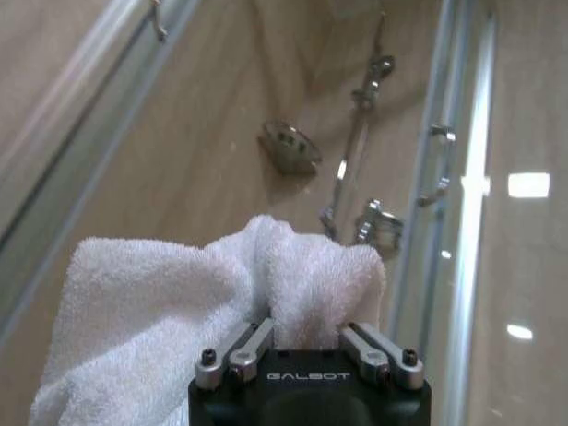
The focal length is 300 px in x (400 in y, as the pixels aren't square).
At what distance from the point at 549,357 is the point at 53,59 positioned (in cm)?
129.8

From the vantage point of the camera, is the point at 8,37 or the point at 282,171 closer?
the point at 8,37

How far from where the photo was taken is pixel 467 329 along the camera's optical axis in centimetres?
75.9

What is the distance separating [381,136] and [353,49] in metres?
0.45

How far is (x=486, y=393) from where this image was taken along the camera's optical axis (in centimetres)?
70.3

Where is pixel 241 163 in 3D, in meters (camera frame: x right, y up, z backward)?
(-0.168, 0.145, -1.183)

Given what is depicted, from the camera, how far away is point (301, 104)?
4.760 ft

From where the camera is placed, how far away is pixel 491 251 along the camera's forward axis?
31.67 inches

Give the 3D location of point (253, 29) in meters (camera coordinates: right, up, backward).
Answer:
(-0.121, 0.543, -1.182)

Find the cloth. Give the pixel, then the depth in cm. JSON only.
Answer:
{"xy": [216, 295], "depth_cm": 19.2}

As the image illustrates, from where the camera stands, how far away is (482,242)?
2.671 feet

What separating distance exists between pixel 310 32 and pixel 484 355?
1253 mm

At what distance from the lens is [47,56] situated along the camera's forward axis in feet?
2.40

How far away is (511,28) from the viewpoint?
1003 mm

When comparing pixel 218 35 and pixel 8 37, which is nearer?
pixel 8 37

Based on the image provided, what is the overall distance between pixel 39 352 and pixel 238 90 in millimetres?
849

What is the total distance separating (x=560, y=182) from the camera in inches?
30.64

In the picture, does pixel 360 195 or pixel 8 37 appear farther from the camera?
pixel 360 195
